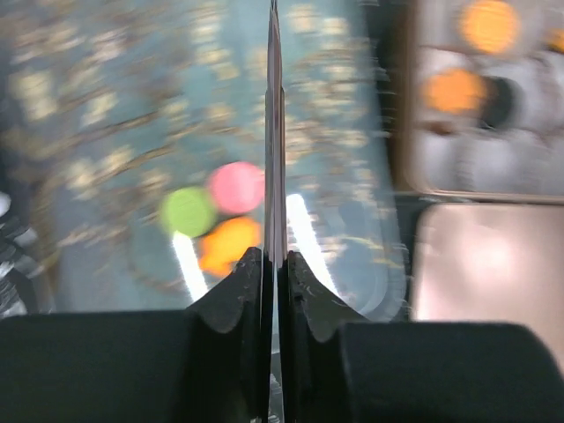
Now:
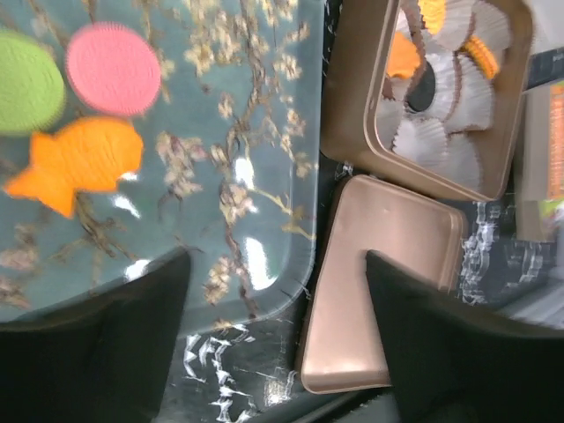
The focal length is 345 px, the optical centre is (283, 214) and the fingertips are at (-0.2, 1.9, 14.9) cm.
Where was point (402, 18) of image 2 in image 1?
[444, 57]
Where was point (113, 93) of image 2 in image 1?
[238, 201]
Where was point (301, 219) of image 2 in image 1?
[390, 253]
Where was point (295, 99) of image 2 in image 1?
[367, 160]
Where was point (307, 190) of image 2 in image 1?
[390, 229]
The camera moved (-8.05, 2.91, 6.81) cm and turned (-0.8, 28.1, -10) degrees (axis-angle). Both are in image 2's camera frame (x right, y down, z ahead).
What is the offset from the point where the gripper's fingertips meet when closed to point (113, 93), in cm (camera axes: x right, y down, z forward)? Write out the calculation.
In image 1: (238, 201)
Lens distortion: small
Without the rotation = (238, 201) rotated by (0.8, -28.1, 10) degrees = (42, 166)
Disparity in y = 166 - 93 = 73 px
Pixels from centre = 166 - 214 = -48 px
Depth = (focal length * move down - pixels from centre * move ahead) / disparity = (345 * 2.91 - (-48) * 6.81) / 73 = (1003.95 - (-326.88)) / 73 = 1330.83 / 73 = 18.2 cm
Right of the camera ≈ -9.1 cm
Down from the camera ≈ -6.5 cm
From the fingertips = (right, down, depth) - fingertips = (-9.1, -6.5, 18.2) - (-0.2, 1.9, 14.9) = (-8.9, -8.4, 3.3) cm
If I closed now, would that point be between the fingertips? no
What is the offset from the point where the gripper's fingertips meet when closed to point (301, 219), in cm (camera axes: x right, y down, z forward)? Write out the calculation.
In image 1: (390, 253)
Lens distortion: small
Without the rotation = (390, 253) rotated by (0.8, -28.1, 10) degrees = (210, 250)
Disparity in x = 210 - 301 = -91 px
Pixels from centre = 210 - 283 = -73 px
Depth = (focal length * move right - pixels from centre * move ahead) / disparity = (345 * (-8.05) - (-73) * 6.81) / (-91) = (-2777.25 - (-497.13)) / (-91) = -2280.12 / (-91) = 25.1 cm
Right of the camera = (x - centre x) * depth / focal length = (301 - 283) * 25.1 / 345 = 1.3 cm
Down from the camera = (y - centre y) * depth / focal length = (219 - 214) * 25.1 / 345 = 0.4 cm
From the fingertips = (right, down, depth) - fingertips = (1.3, 0.4, 25.1) - (-0.2, 1.9, 14.9) = (1.5, -1.5, 10.2) cm
If I closed now, would that point be between the fingertips? no
